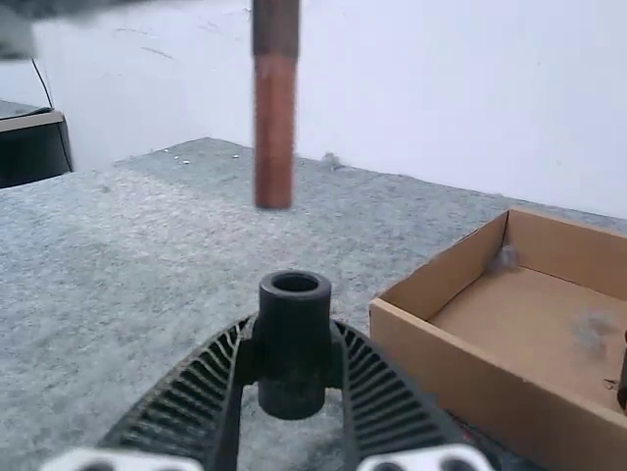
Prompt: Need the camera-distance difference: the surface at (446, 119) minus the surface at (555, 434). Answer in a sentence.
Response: The surface at (446, 119) is 27.6 centimeters farther back.

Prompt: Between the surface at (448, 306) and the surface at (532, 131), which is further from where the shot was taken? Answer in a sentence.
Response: The surface at (532, 131), it's more distant.

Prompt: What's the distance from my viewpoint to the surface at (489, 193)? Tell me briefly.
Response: Depth: 43.8 centimeters.

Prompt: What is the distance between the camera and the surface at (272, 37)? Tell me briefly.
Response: 8.7 centimeters, roughly.

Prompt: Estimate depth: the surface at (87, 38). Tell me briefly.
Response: Looks like 81.1 centimeters.

